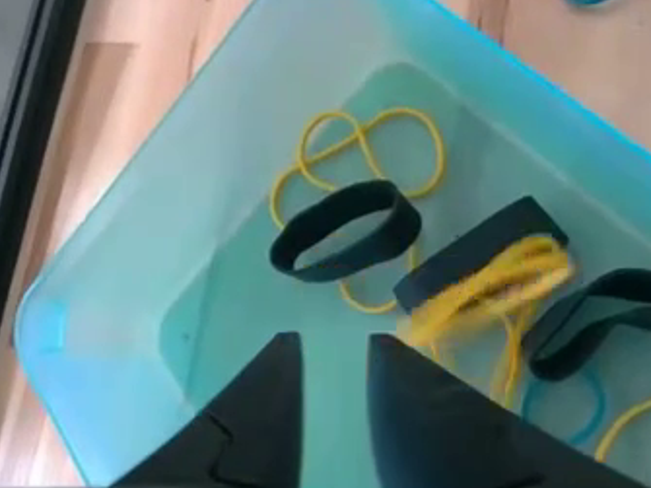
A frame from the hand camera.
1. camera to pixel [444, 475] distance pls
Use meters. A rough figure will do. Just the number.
0.07
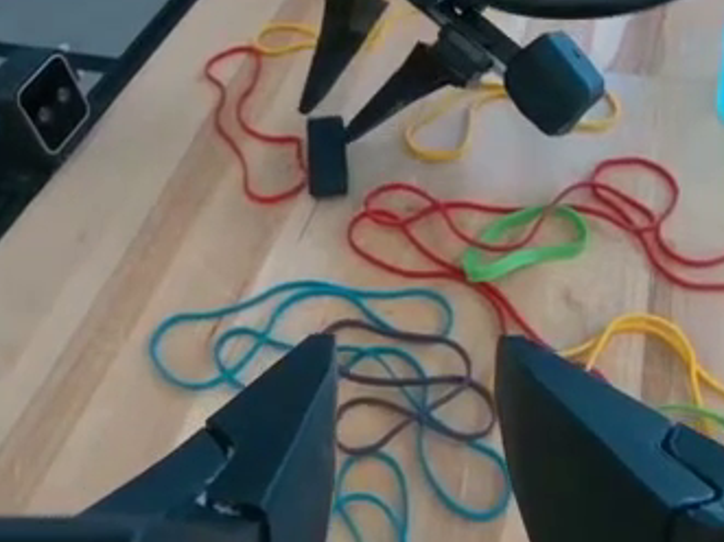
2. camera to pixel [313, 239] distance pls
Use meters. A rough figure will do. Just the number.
0.35
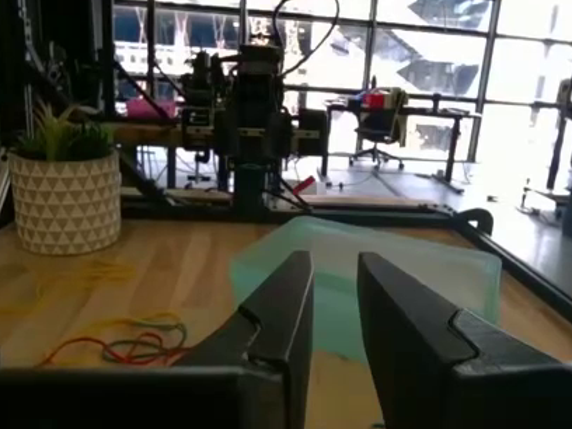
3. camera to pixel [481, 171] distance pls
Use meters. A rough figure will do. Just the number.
4.68
